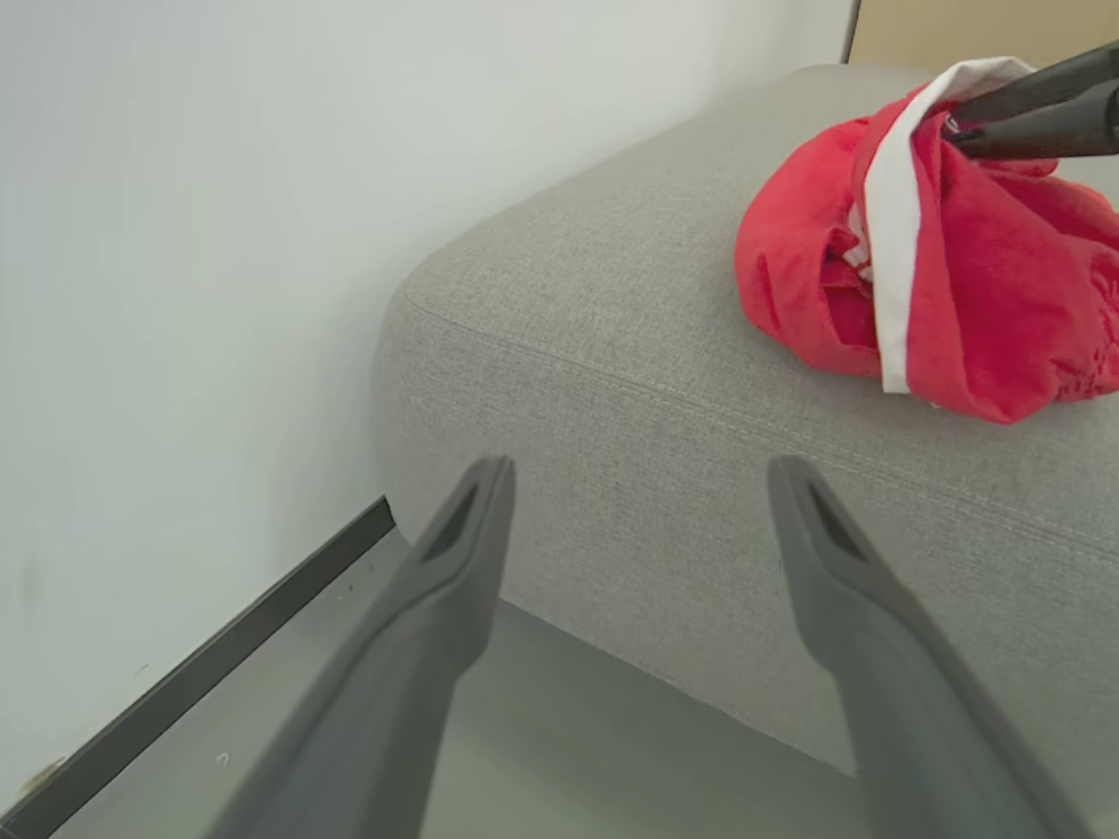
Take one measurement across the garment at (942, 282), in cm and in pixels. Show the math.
Physical size ≈ 14.9 cm
Opposite edges: (817, 367), (1082, 187)
Size in pixels = √((1082 - 817)² + (367 - 187)²) = 320 px
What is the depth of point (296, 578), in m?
0.56
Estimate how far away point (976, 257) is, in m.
0.27
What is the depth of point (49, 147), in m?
0.31
